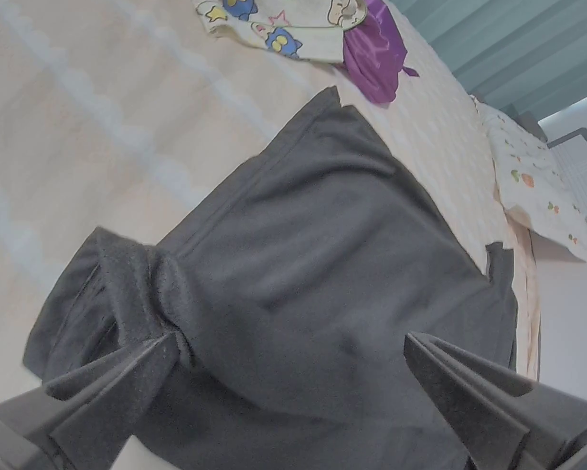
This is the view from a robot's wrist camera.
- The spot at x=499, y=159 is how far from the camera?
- 59.1 centimetres
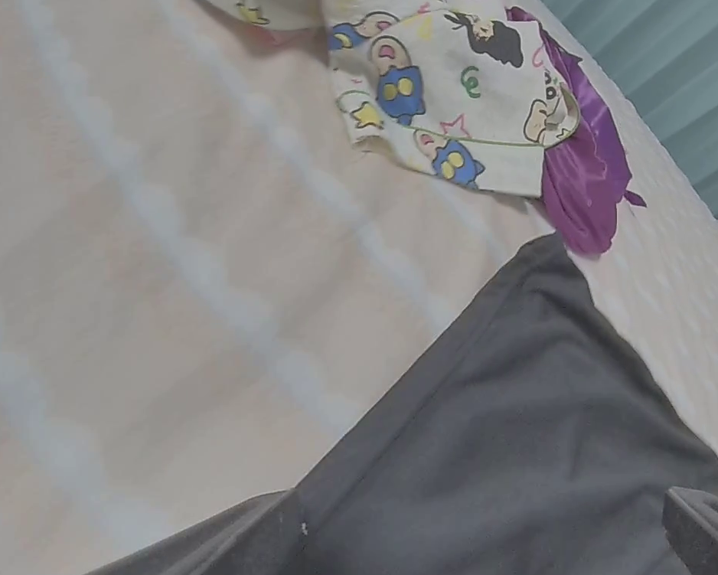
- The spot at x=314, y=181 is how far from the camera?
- 20.2 centimetres
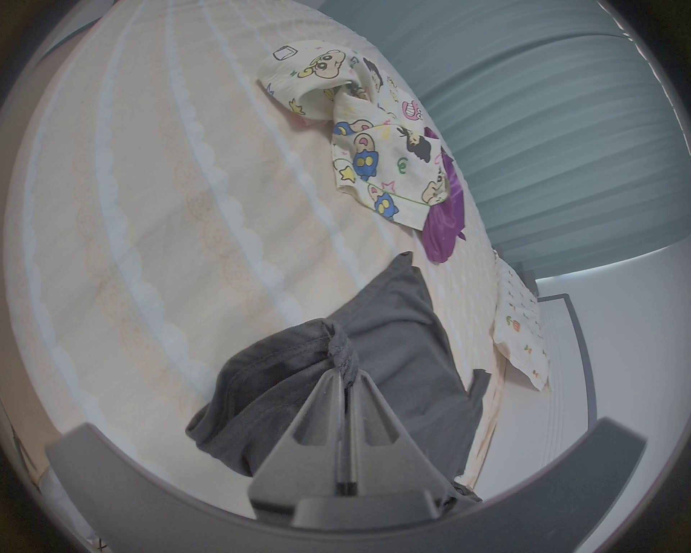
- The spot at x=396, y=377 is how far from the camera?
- 18.8 centimetres
